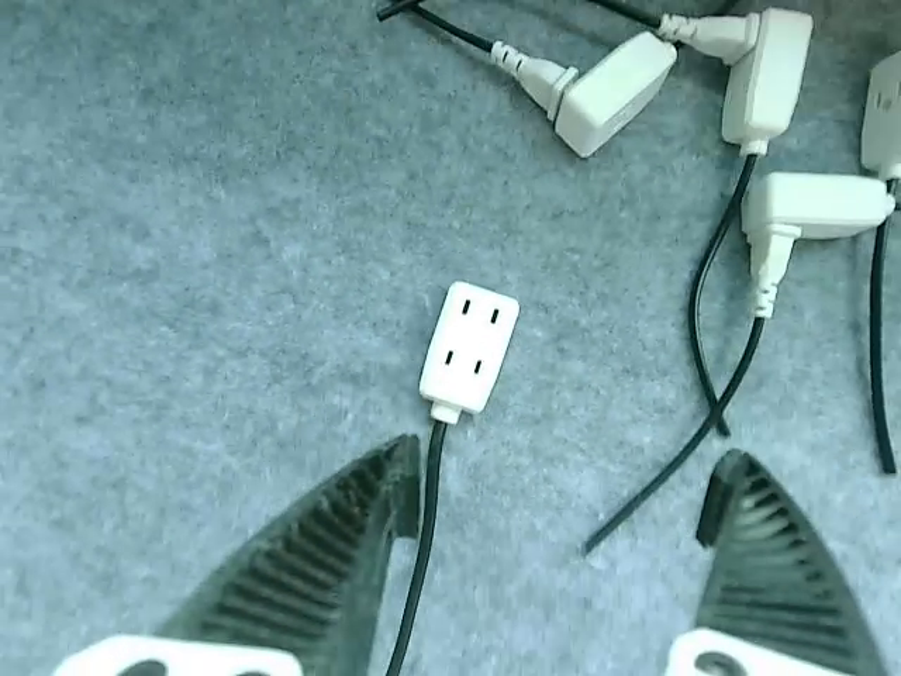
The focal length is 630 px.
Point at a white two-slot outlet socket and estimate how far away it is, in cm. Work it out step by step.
Location: (476, 320)
Endpoints: (443, 421), (487, 290)
Size in the image = √((487 - 443)² + (421 - 290)²) = 138 px
Real size ≈ 5.6 cm
Distance = focal length · real size / size in the image = 630 · 5.6 / 138 = 25.6 cm
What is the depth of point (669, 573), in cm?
26.9
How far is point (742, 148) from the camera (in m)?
0.273
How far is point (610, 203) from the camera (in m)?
0.283
